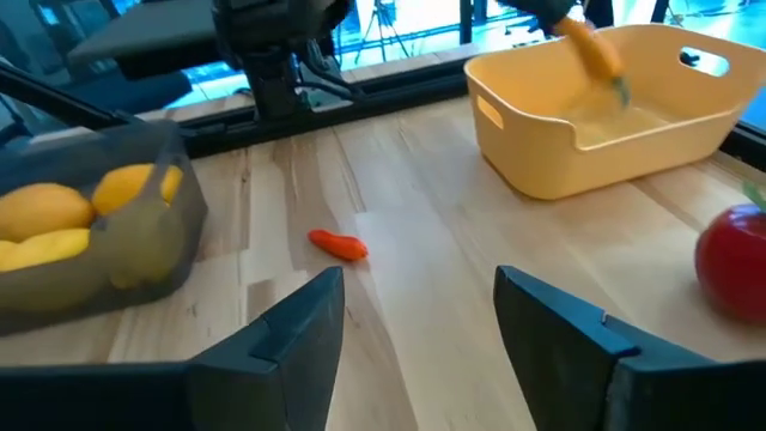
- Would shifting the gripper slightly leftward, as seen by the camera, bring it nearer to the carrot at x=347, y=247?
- Yes.
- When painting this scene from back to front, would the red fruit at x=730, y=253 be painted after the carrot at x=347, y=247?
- Yes.
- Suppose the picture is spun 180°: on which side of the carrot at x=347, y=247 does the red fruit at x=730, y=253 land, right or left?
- Left.
